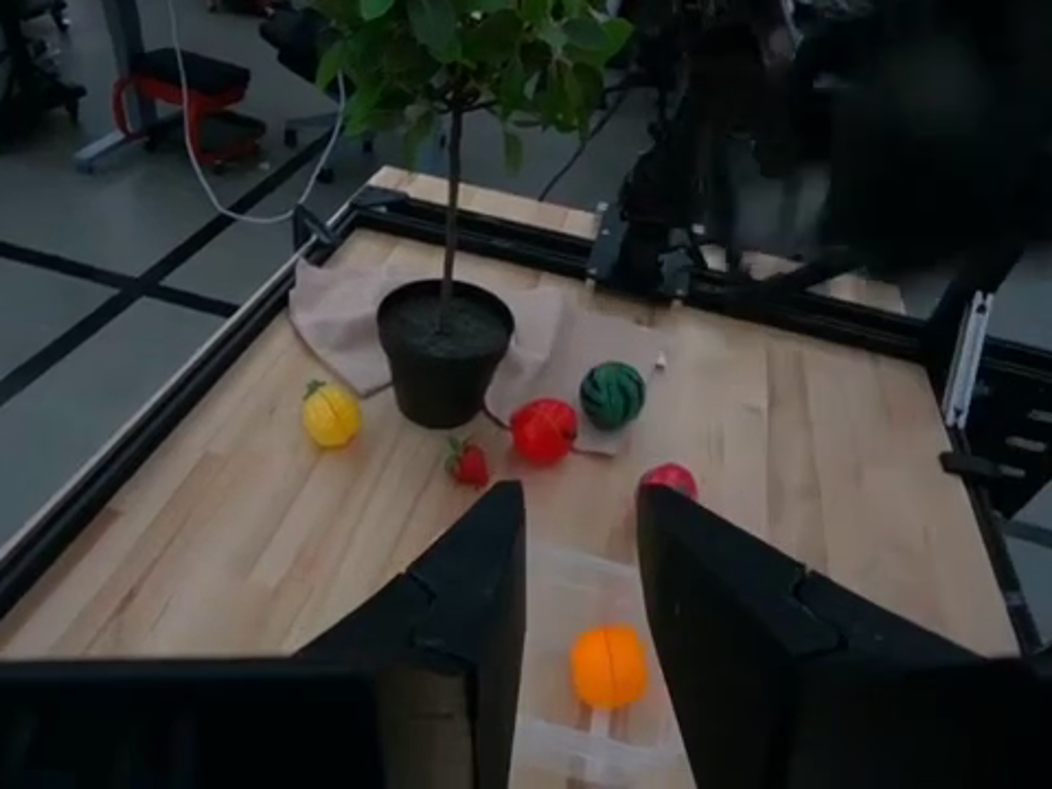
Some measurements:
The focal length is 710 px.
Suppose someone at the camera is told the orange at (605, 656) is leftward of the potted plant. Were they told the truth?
no
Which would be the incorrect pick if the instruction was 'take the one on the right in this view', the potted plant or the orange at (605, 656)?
the potted plant
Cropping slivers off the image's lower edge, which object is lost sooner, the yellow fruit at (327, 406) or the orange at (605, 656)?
the orange
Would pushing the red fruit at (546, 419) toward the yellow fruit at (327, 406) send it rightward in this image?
no
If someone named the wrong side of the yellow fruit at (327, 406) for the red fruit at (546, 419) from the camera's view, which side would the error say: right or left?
left
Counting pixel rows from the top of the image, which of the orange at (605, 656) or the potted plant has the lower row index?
the potted plant
